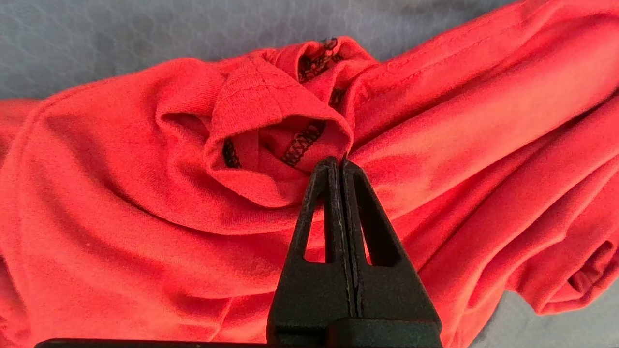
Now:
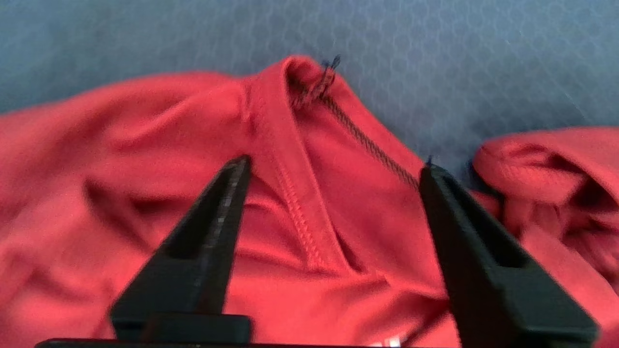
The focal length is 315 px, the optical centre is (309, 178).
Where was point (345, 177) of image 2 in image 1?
hidden
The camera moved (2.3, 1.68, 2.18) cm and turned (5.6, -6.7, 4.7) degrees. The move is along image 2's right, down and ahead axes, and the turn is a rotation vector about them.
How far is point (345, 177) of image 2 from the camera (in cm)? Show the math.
Same point in image 1: hidden, so can't triangulate
Depth ≈ 13.5 cm
